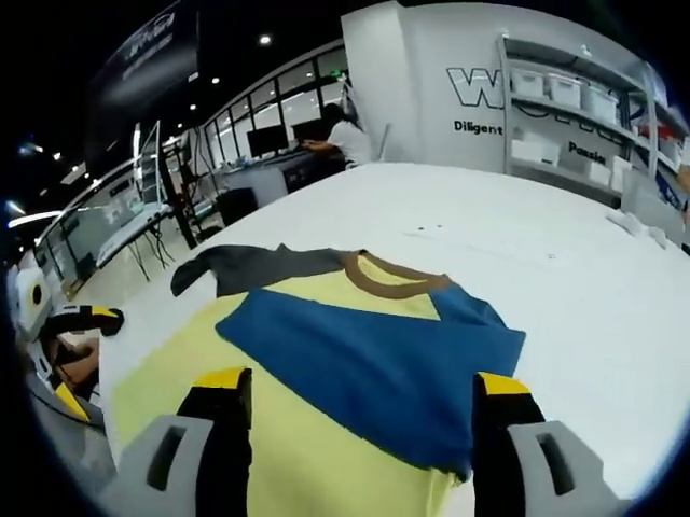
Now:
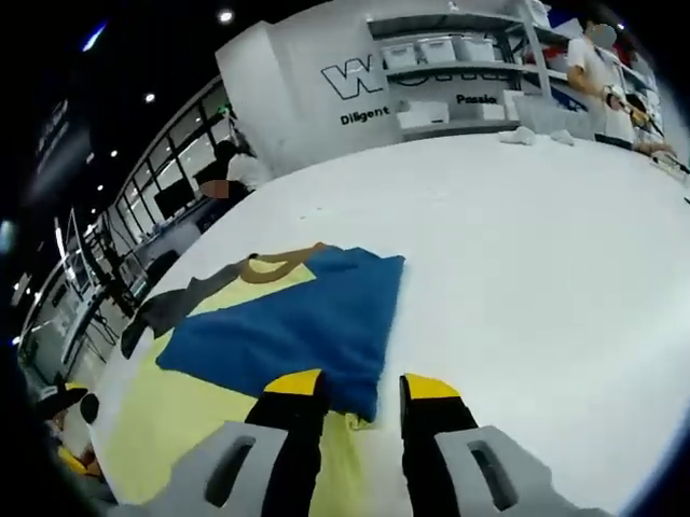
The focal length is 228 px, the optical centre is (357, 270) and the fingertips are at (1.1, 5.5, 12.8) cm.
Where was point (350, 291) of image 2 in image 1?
[475, 354]
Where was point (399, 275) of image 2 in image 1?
[520, 354]
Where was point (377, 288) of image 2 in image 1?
[500, 361]
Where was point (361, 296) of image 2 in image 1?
[485, 365]
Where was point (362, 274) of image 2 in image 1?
[488, 337]
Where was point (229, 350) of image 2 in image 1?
[323, 363]
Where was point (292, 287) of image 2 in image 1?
[411, 318]
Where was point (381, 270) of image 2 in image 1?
[504, 342]
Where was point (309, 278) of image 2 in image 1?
[432, 317]
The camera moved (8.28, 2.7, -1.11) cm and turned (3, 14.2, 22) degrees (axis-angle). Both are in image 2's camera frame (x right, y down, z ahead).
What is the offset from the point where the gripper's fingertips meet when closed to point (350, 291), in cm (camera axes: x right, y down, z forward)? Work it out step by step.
In image 1: (475, 354)
Lens distortion: too large to triangulate
Estimated depth ≈ 19.9 cm
Right of the camera = (x - centre x) * depth / focal length = (350 - 357) * 19.9 / 228 = -0.6 cm
Down from the camera = (y - centre y) * depth / focal length = (291 - 270) * 19.9 / 228 = 1.8 cm
Offset = (right, down, depth) - fingertips = (-0.6, 1.8, 19.9) - (1.1, 5.5, 12.8) = (-1.7, -3.7, 7.1) cm
If I closed now, would that point be between the fingertips? no
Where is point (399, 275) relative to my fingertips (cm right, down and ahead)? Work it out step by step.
In image 1: (520, 354)
Lens distortion: too large to triangulate
Estimated depth ≈ 19.6 cm
Right of the camera = (x - centre x) * depth / focal length = (399 - 357) * 19.6 / 228 = 3.6 cm
Down from the camera = (y - centre y) * depth / focal length = (275 - 270) * 19.6 / 228 = 0.4 cm
Offset = (right, down, depth) - fingertips = (3.6, 0.4, 19.6) - (1.1, 5.5, 12.8) = (2.5, -5.1, 6.8) cm
If I closed now, would that point be between the fingertips? no
